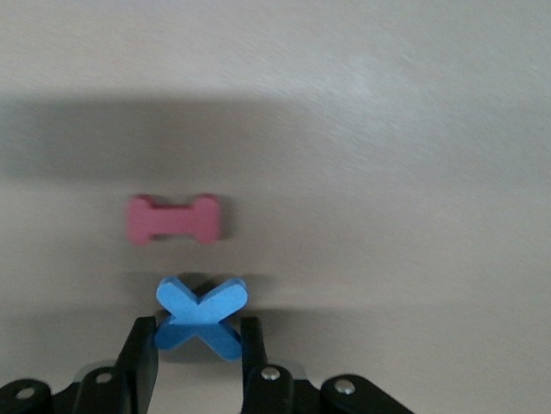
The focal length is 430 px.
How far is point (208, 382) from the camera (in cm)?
16.2
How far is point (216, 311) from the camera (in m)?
0.143
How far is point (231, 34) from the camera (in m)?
0.145
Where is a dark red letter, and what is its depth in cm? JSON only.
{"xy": [176, 220], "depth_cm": 14.8}
